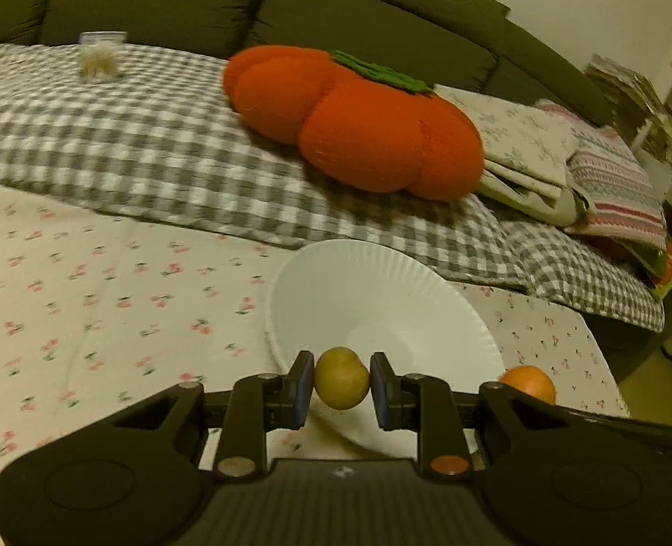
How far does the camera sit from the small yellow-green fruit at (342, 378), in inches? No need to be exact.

5 inches

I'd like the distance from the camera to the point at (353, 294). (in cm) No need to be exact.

33 centimetres

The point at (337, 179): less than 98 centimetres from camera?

yes

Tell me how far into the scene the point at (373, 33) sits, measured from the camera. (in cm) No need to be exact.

71 centimetres

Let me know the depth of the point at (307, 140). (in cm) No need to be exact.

34 centimetres

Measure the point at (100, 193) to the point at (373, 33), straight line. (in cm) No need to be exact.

71 centimetres

